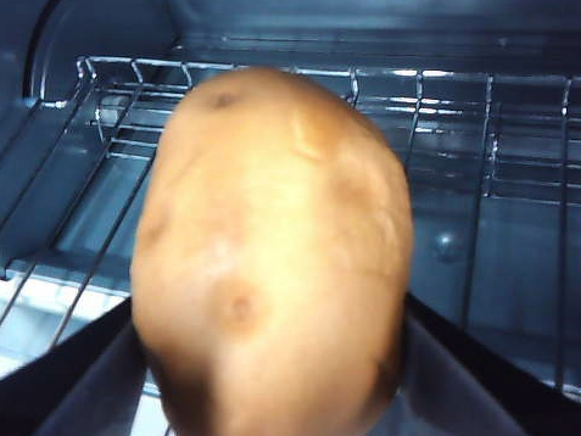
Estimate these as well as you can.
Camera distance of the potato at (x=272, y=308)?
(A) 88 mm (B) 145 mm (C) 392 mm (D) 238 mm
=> A
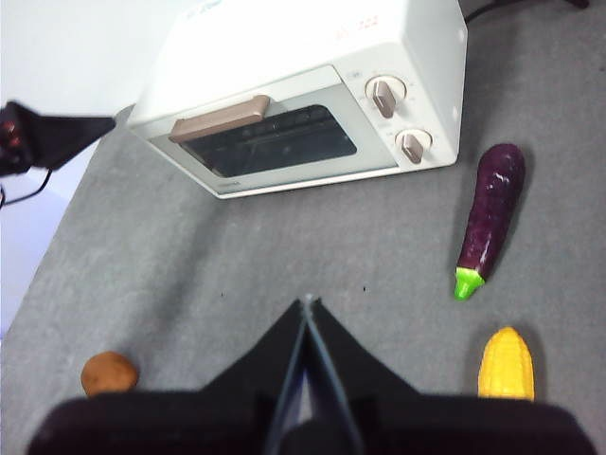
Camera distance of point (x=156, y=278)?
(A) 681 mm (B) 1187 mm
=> A
